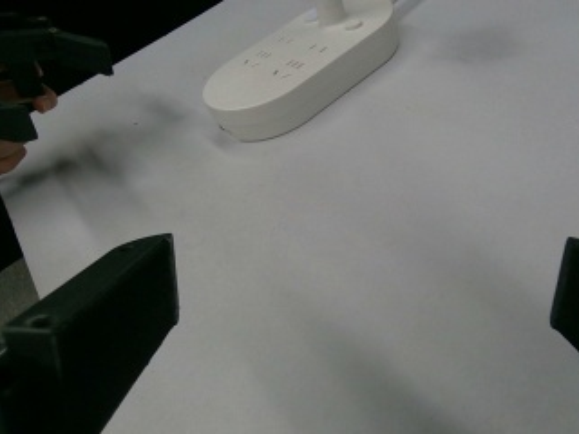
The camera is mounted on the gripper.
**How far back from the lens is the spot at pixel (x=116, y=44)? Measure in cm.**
58.9 cm.

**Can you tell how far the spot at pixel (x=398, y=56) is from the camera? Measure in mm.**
314 mm.

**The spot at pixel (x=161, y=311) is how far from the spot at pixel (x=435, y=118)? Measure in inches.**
8.6 in.

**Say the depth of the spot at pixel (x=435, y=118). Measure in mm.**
249 mm.

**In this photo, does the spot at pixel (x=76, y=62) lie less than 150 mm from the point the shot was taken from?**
No.

